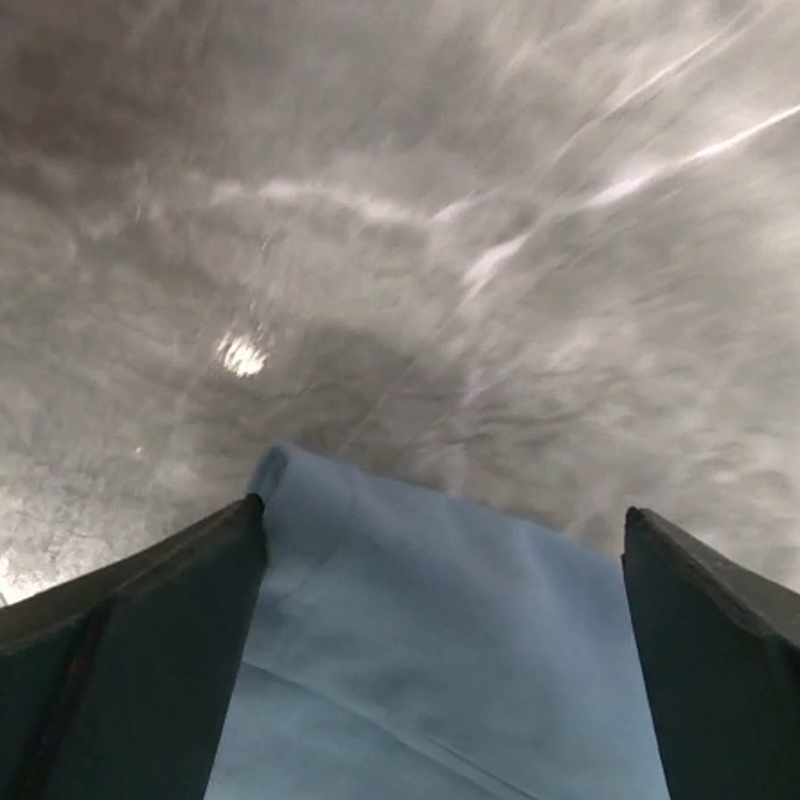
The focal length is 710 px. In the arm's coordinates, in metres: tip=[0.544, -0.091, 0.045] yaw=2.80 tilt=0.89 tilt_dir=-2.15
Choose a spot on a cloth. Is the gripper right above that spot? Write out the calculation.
Cloth: pixel (439, 705)
Spot straight below the gripper: (416, 504)
Gap right in the picture ≈ 0.008 m
Gap up in the picture ≈ -0.051 m
Picture right, in the arm's axes = (cos(yaw), sin(yaw)) = (cos(2.80), sin(2.80)) = (-0.942, 0.335)
Picture up, in the arm's axes = (-sin(yaw), cos(yaw)) = (-0.335, -0.942)
Move = gap right × picture right + gap up × picture up = 0.008 × (-0.942, 0.335) + (-0.051) × (-0.335, -0.942) = (0.010, 0.051) m
Target = tip + move = (0.544, -0.091) + (0.010, 0.051) = (0.554, -0.040) m
Length of the move = √(0.010² + 0.051²) = 0.052 m
Lined up (within 0.02 m)? 0.052 ≥ 0.02, so no
